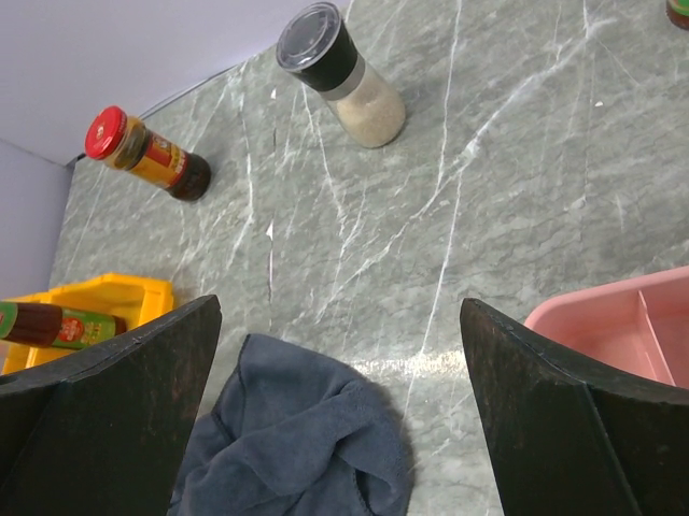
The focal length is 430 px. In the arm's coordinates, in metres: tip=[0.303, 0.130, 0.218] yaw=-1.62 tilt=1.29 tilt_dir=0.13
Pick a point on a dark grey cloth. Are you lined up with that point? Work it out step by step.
Dark grey cloth: at (299, 440)
Where the gripper would land if it went straight down: (497, 365)
Error right in the picture ≈ -0.156 m
Error up in the picture ≈ -0.055 m
Picture right, in the arm's axes = (cos(yaw), sin(yaw)) = (cos(-1.62), sin(-1.62)) = (-0.049, -0.999)
Picture up, in the arm's axes = (-sin(yaw), cos(yaw)) = (0.999, -0.049)
Move = error right × picture right + error up × picture up = -0.156 × (-0.049, -0.999) + (-0.055) × (0.999, -0.049) = (-0.047, 0.159) m
Goal = tip + move = (0.303, 0.130) + (-0.047, 0.159) = (0.256, 0.289) m
Distance to move = √((-0.047)² + 0.159²) = 0.166 m
Lined up (within 0.02 m)? 0.166 ≥ 0.02, so no
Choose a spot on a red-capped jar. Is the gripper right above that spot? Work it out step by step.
Red-capped jar: at (121, 142)
Where the gripper would land if it went straight down: (497, 365)
Error right in the picture ≈ -0.340 m
Error up in the picture ≈ 0.245 m
Picture right, in the arm's axes = (cos(yaw), sin(yaw)) = (cos(-1.62), sin(-1.62)) = (-0.049, -0.999)
Picture up, in the arm's axes = (-sin(yaw), cos(yaw)) = (0.999, -0.049)
Move = error right × picture right + error up × picture up = -0.340 × (-0.049, -0.999) + 0.245 × (0.999, -0.049) = (0.261, 0.328) m
Goal = tip + move = (0.303, 0.130) + (0.261, 0.328) = (0.564, 0.458) m
Distance to move = √(0.261² + 0.328²) = 0.419 m
Lined up (within 0.02 m)? 0.419 ≥ 0.02, so no
